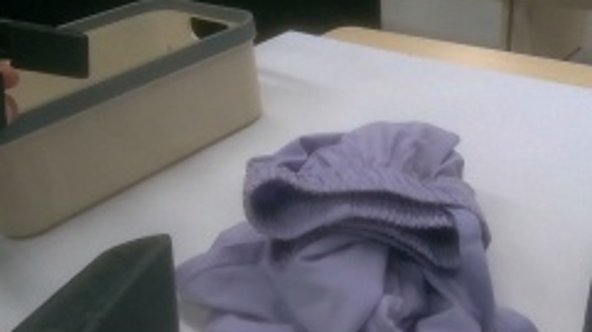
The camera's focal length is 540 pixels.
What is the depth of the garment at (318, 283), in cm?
26.5
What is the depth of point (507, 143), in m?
0.408
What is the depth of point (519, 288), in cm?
29.2
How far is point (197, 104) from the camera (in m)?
0.436
